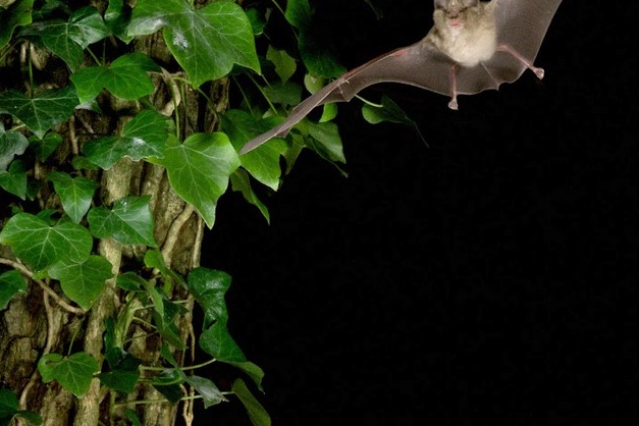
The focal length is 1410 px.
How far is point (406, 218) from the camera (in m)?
1.04
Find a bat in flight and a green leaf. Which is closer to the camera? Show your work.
Bat in flight: at (487, 27), depth ≈ 82.7 cm
Green leaf: at (196, 32), depth ≈ 70.2 cm
Compare the depths: 70.2 < 82.7
Closer: green leaf
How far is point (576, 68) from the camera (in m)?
1.01
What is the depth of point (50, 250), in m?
0.71
